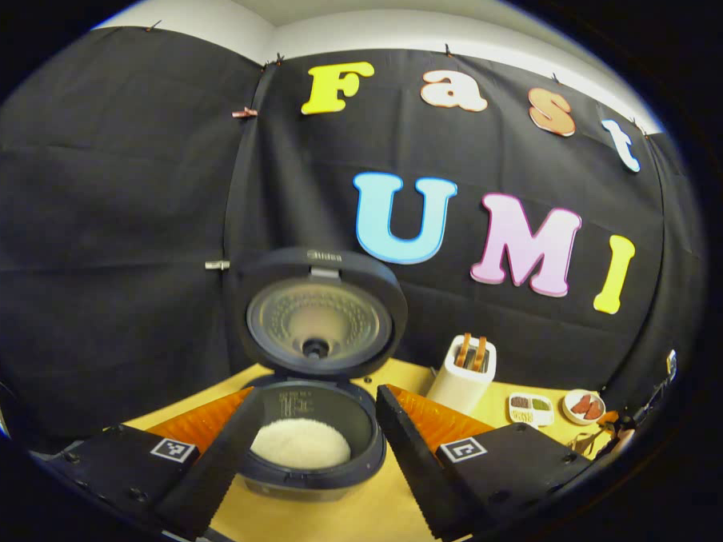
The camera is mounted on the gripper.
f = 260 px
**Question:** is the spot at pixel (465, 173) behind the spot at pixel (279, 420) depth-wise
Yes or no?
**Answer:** Yes.

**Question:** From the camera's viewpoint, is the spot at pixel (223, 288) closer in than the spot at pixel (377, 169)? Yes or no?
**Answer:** No.

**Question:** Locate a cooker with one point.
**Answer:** (313, 452)

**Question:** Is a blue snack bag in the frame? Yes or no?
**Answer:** No.

